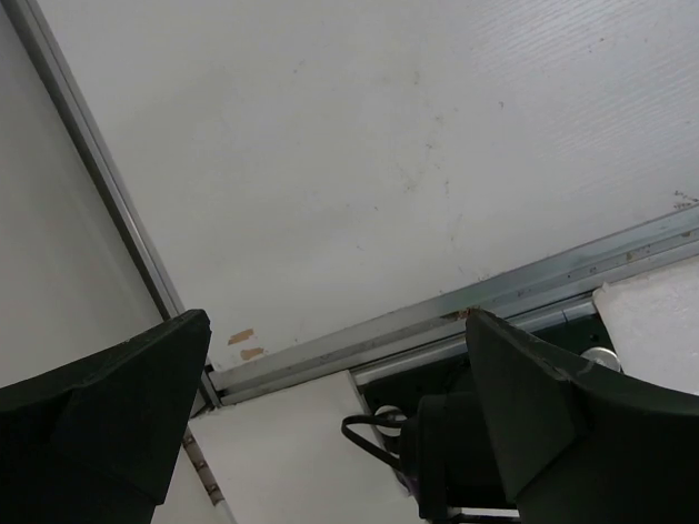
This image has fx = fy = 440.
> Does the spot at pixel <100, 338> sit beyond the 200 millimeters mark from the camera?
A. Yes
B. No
A. Yes
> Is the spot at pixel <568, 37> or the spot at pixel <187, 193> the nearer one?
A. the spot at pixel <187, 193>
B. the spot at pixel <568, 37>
B. the spot at pixel <568, 37>
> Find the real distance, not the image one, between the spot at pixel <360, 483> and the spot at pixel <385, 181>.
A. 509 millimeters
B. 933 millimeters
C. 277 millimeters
C. 277 millimeters
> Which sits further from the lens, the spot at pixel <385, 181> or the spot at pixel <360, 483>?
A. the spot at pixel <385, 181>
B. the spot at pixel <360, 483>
B. the spot at pixel <360, 483>
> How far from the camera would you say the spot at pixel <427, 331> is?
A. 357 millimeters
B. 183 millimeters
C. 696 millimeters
A. 357 millimeters
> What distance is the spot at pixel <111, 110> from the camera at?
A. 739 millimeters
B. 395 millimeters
B. 395 millimeters
